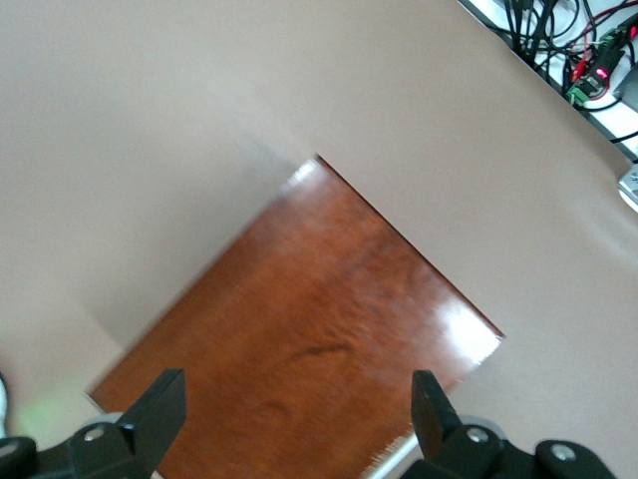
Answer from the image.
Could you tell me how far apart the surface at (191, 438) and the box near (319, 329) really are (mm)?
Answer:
~169 mm
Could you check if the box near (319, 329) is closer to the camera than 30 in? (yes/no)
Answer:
Yes.
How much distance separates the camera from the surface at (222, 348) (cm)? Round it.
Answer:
Depth: 39 cm.
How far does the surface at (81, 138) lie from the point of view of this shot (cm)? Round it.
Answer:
Depth: 62 cm.
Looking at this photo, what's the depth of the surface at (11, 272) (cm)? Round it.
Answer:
The surface at (11, 272) sits about 62 cm away.
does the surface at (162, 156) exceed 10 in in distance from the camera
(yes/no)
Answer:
Yes.
